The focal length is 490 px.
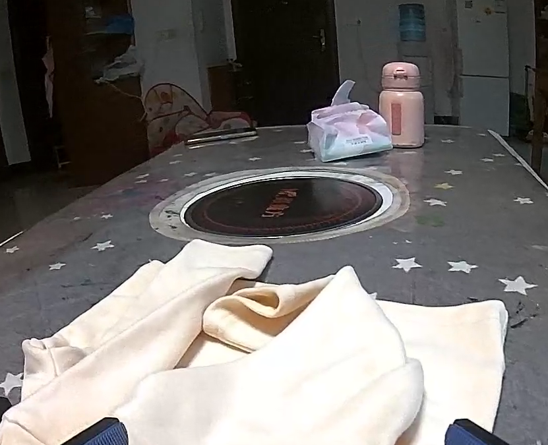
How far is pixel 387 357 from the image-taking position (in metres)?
0.23

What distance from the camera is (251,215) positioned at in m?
0.57

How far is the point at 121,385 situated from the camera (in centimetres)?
23.8

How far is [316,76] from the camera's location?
189.84 inches

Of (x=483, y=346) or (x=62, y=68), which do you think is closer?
(x=483, y=346)

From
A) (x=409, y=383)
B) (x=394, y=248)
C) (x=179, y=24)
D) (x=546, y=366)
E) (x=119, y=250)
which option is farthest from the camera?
(x=179, y=24)

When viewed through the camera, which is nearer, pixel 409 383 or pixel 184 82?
pixel 409 383

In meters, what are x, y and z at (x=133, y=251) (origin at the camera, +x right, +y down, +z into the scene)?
(-0.143, 0.027, 0.487)

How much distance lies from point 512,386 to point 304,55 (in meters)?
4.90

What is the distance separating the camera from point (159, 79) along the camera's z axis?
4.26 m

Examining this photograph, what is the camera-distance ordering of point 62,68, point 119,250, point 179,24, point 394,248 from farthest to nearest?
point 179,24, point 62,68, point 119,250, point 394,248

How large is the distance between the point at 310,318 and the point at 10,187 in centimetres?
472.3

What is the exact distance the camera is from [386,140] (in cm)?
77.7

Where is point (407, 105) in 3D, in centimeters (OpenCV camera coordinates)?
(22.7, -20.8, 81.1)

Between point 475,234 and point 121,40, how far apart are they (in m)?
4.31

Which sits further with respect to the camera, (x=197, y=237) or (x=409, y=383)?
(x=197, y=237)

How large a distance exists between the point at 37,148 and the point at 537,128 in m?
4.35

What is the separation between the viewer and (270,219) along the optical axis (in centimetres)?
55.2

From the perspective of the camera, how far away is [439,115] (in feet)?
14.89

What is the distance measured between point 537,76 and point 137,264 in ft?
8.63

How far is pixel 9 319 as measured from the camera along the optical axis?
1.207 ft

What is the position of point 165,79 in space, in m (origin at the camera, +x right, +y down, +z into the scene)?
(-0.979, -1.324, 4.272)

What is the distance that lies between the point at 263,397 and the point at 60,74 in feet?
13.33
